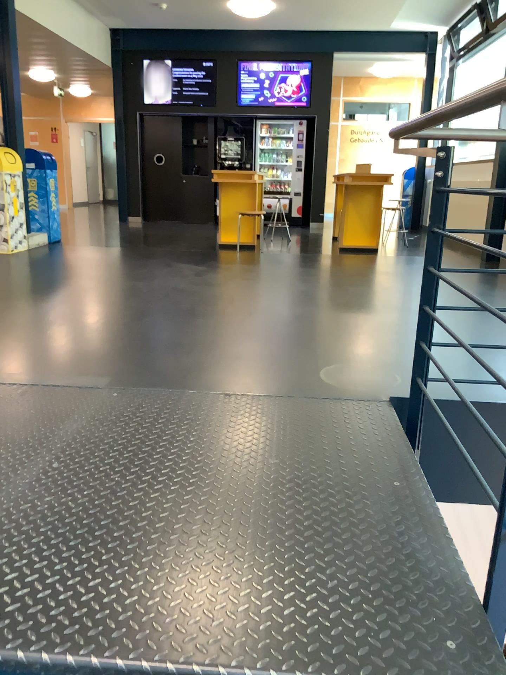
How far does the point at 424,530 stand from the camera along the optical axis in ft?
4.56

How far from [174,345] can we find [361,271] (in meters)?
2.62

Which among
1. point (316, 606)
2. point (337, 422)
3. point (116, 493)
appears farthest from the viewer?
point (337, 422)

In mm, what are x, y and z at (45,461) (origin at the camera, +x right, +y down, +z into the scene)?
(-612, 388, 1667)

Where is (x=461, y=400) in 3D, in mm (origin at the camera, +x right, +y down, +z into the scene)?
(793, 268, 2137)

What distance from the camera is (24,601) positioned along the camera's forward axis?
3.68ft

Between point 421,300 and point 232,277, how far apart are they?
2880 mm

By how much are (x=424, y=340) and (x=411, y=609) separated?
3.50 ft

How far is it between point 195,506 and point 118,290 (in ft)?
9.41

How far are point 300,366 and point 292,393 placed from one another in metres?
0.33

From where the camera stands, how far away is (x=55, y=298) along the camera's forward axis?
3805 mm

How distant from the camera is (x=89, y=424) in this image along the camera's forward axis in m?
1.93

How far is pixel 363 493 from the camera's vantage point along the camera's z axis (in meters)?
1.53

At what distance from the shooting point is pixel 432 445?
2156mm

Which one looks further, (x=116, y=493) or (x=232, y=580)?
(x=116, y=493)

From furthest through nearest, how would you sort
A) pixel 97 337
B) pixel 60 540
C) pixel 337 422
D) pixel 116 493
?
1. pixel 97 337
2. pixel 337 422
3. pixel 116 493
4. pixel 60 540

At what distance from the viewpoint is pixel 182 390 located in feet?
7.41

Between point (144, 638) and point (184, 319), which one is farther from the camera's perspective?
point (184, 319)

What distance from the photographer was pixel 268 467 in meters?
1.67

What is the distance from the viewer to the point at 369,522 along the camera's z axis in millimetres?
1407

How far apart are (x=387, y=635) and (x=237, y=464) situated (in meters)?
0.72

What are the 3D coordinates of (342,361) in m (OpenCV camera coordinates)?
(0.43, 0.15, 2.64)
